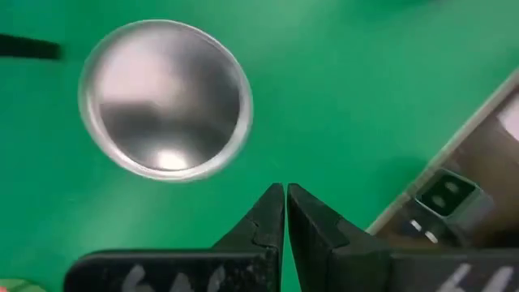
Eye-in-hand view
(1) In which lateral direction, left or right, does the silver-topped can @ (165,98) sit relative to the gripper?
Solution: Left
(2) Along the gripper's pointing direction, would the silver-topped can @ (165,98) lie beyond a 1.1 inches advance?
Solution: Nope
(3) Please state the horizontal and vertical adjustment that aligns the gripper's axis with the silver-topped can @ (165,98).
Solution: Left 2.0 inches and up 1.4 inches
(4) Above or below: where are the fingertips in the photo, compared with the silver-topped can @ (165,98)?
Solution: Below
